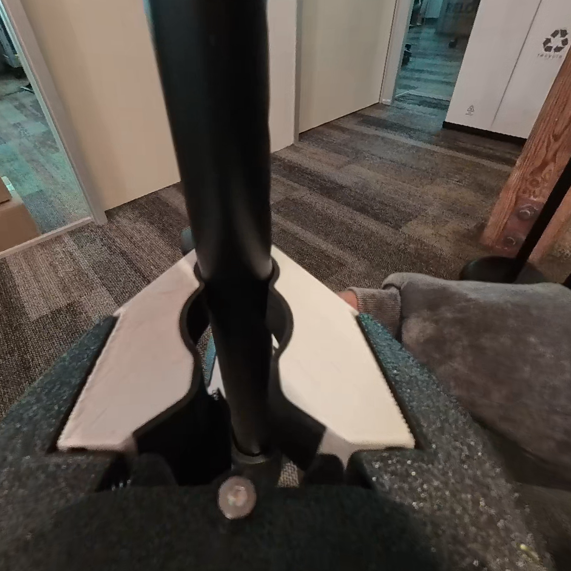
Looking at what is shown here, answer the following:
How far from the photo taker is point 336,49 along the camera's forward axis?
199.0cm

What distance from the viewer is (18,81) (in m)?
3.39

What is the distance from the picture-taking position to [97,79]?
1198 mm

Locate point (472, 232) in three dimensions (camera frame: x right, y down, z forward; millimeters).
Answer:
(675, -205, 1377)

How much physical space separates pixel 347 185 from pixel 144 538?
1.71 meters

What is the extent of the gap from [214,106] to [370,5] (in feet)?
8.37

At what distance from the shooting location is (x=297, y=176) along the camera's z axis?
5.667 feet

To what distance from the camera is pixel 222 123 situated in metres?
0.07

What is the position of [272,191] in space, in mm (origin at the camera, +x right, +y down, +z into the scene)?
(-77, -456, 1623)

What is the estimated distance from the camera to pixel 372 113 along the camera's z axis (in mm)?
2366

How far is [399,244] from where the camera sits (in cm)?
132.0

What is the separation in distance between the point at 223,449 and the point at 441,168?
73.24 inches

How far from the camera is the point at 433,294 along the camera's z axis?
1.110 ft
